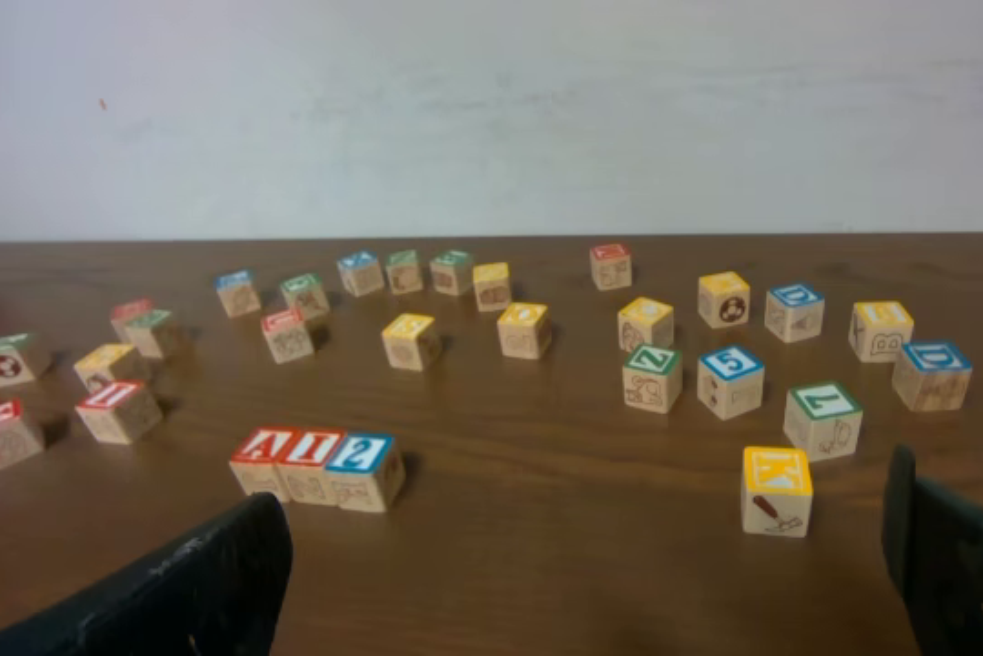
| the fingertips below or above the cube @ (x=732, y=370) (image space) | below |
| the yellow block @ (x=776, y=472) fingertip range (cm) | 21.8 |
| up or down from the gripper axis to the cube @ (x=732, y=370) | down |
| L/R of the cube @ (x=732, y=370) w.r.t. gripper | right |
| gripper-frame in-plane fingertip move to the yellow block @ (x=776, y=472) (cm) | right 9.7, down 11.3 |
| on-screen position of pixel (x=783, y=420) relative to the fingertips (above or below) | above |
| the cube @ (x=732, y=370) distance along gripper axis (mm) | 243 |
